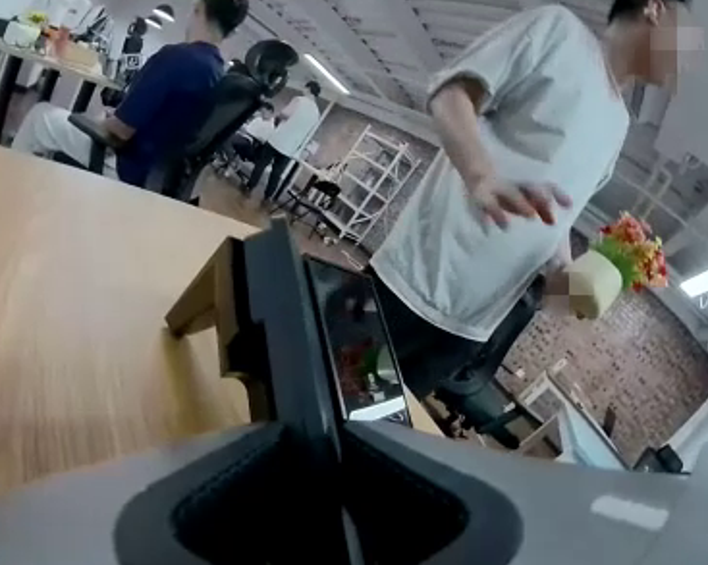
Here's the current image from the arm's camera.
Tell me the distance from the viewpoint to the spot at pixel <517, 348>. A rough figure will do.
Its depth is about 4.15 m.
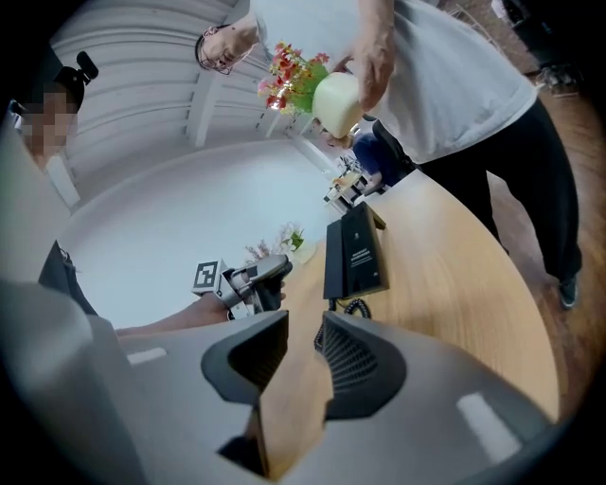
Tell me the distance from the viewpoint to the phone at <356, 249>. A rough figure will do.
Its depth is about 0.26 m.
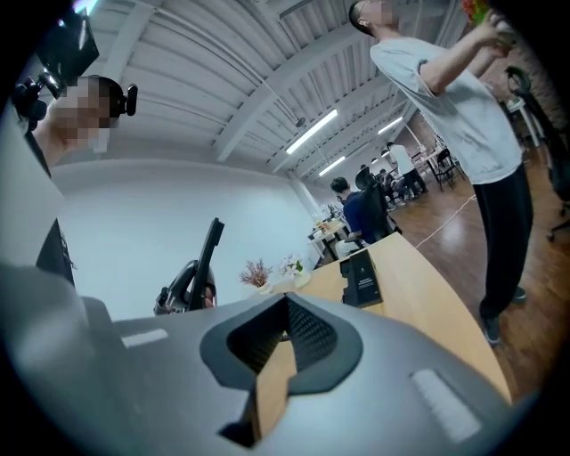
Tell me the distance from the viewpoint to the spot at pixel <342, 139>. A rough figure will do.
Its depth is about 3.90 m.
